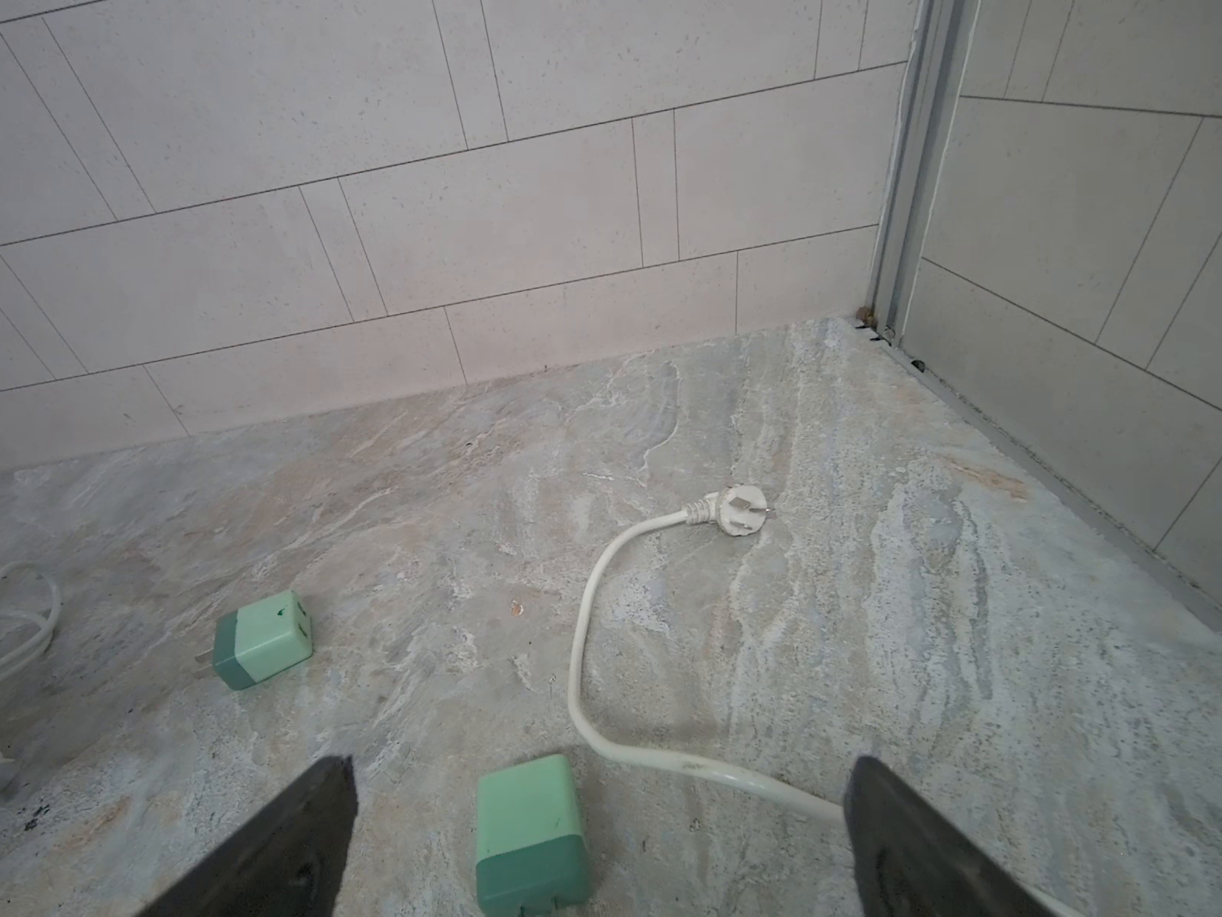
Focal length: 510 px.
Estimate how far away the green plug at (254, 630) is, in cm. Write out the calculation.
Real span ~ 4.4 cm
Opposite edges: (243, 607), (276, 673)
Span in pixels = sqrt((276 - 243)**2 + (673 - 607)**2) = 74 px
Distance from the camera = focal length * real span / span in pixels = 510 * 4.4 / 74 = 30.3 cm
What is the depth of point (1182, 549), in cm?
31.5
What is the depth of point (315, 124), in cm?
44.7
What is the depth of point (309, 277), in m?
0.517
